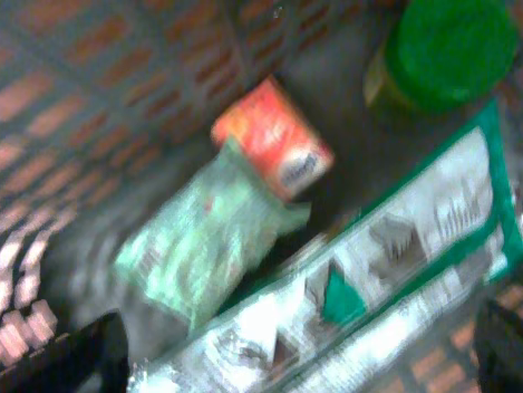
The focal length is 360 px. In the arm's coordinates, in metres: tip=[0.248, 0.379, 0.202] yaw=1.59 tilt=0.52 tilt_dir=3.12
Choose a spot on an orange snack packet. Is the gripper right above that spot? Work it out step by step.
Orange snack packet: at (284, 150)
Spot straight below the gripper: (284, 261)
Offset right in the image ≈ -0.001 m
Offset up in the image ≈ 0.078 m
Image right, in the arm's axes = (cos(yaw), sin(yaw)) = (cos(1.59), sin(1.59)) = (-0.019, 1.000)
Image up, in the arm's axes = (-sin(yaw), cos(yaw)) = (-1.000, -0.019)
Move = offset right * image right + offset up * image up = -0.001 * (-0.019, 1.000) + 0.078 * (-1.000, -0.019) = (-0.078, -0.002) m
New position = tip + move = (0.248, 0.379) + (-0.078, -0.002) = (0.170, 0.377) m
Distance to move = sqrt((-0.078)^2 + (-0.002)^2) = 0.078 m
Lined up (within 0.02 m)? 0.078 >= 0.02, so no
